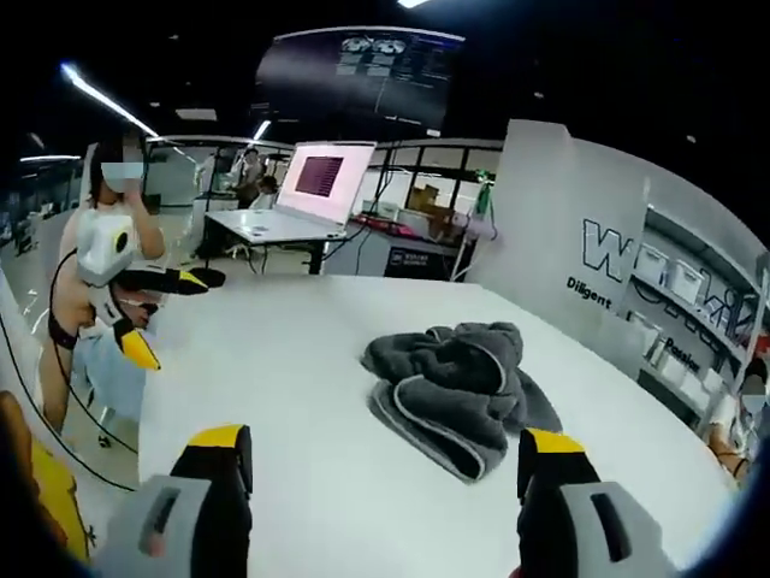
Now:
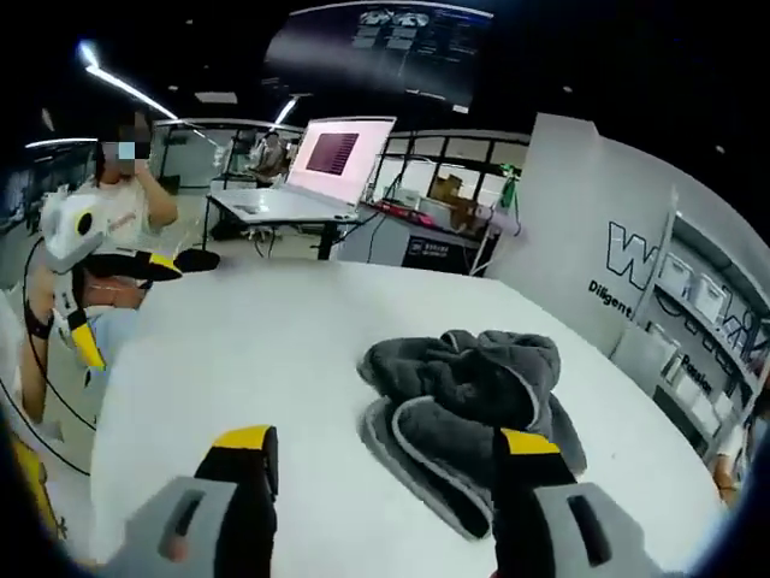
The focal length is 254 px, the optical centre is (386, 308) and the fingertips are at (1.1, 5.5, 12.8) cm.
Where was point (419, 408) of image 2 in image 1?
[413, 384]
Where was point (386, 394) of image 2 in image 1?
[386, 377]
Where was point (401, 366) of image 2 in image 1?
[395, 356]
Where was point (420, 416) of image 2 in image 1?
[414, 389]
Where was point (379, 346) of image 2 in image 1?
[376, 342]
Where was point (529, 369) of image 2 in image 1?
[496, 345]
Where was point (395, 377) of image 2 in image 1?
[391, 364]
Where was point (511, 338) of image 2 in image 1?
[483, 327]
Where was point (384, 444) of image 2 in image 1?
[389, 413]
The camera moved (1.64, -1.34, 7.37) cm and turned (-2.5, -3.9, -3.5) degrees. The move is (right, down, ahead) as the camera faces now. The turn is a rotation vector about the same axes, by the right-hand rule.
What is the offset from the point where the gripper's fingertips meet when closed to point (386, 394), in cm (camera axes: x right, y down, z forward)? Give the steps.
In image 1: (386, 377)
Lens distortion: small
With the camera's turn undone = (386, 377) rotated by (2.5, 3.9, 3.5) degrees = (399, 366)
Parallax in y = 366 - 394 = -28 px
Pixels from centre = 366 - 308 = 58 px
Depth = (focal length * move down - pixels from centre * move ahead) / parallax = (254 * (-1.34) - 58 * 7.37) / (-28) = (-340.36 - 427.46) / (-28) = -767.82 / (-28) = 27.4 cm
Right of the camera ~ 0.0 cm
Down from the camera ~ 9.7 cm
Offset = (right, down, depth) - fingertips = (0.0, 9.7, 27.4) - (1.1, 5.5, 12.8) = (-1.1, 4.2, 14.6) cm
If I closed now, would that point be between the fingertips? no
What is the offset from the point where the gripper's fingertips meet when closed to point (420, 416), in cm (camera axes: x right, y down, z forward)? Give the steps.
In image 1: (414, 389)
Lens distortion: too large to triangulate
Depth by eye ~ 22.2 cm
Right of the camera ~ 3.2 cm
Down from the camera ~ 10.1 cm
Offset = (right, down, depth) - fingertips = (3.2, 10.1, 22.2) - (1.1, 5.5, 12.8) = (2.1, 4.6, 9.4) cm
If I closed now, would that point be between the fingertips? no
